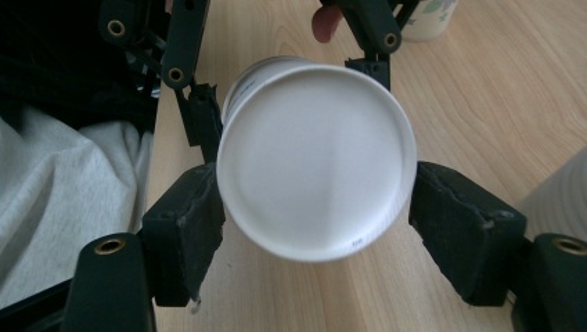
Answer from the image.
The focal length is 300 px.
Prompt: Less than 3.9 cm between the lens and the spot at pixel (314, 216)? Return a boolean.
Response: False

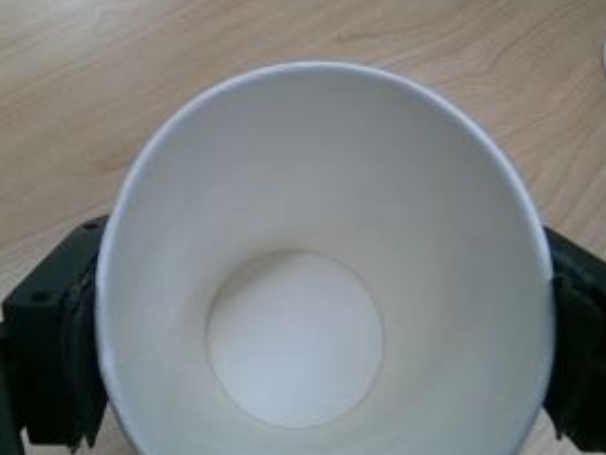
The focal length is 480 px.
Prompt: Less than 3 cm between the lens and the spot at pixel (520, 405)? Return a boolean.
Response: False

